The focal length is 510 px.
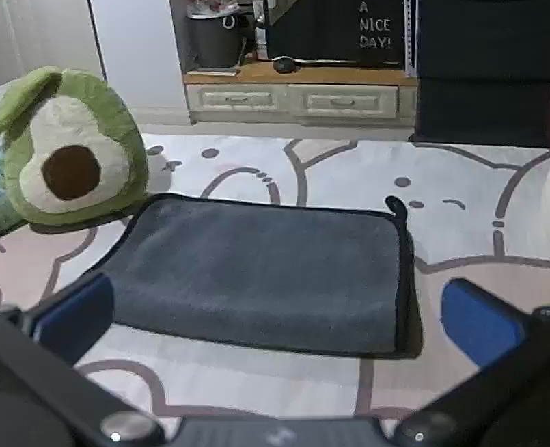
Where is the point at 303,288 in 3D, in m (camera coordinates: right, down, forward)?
(0.025, 0.059, 0.454)

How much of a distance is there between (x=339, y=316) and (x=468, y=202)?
0.781 ft

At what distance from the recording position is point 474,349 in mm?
115

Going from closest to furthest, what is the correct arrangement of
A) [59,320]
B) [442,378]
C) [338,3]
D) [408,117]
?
[59,320] → [442,378] → [338,3] → [408,117]

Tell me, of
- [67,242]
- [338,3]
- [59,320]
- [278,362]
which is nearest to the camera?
[59,320]

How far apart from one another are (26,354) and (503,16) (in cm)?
124.6

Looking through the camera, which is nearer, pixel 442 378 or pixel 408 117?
pixel 442 378

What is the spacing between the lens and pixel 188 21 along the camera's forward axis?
2.216 meters

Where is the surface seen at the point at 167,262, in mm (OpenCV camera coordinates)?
(-106, 40, 500)

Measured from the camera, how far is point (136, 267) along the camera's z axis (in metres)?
0.492

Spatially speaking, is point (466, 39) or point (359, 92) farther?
point (359, 92)

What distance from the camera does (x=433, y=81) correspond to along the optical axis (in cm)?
119.1

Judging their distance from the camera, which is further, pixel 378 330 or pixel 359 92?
pixel 359 92

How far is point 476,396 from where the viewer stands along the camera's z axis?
0.065 m

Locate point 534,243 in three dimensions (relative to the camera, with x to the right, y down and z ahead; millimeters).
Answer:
(270, 27, 483)

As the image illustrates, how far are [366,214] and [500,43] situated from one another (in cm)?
82.6

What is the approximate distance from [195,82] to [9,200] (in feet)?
6.140

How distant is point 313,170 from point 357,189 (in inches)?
2.72

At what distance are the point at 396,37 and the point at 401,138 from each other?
441 mm

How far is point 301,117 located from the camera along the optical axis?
7.551 feet

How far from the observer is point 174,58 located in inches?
88.76

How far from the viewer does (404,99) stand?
83.57 inches

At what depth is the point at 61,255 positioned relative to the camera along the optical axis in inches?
21.33
